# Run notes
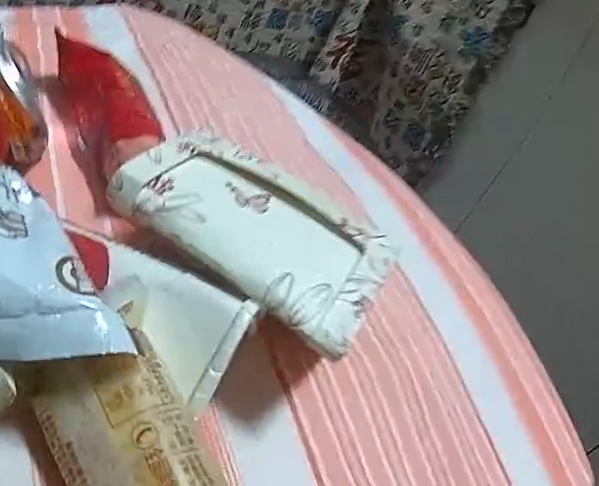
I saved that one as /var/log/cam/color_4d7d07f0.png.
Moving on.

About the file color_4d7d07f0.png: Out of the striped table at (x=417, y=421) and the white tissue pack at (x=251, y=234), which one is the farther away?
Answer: The striped table.
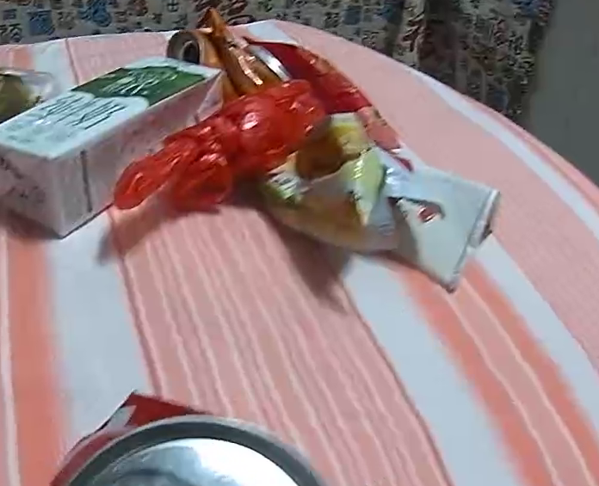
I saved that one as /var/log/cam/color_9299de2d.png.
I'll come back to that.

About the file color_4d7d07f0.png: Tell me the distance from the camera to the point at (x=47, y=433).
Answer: Approx. 10.4 cm.
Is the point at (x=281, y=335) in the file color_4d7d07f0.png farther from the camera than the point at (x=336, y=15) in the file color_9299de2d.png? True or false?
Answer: False.
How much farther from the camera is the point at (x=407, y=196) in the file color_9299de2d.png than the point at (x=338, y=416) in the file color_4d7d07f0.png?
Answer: 4.5 cm.
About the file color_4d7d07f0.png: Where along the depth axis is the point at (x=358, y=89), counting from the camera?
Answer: Approx. 99.7 cm.
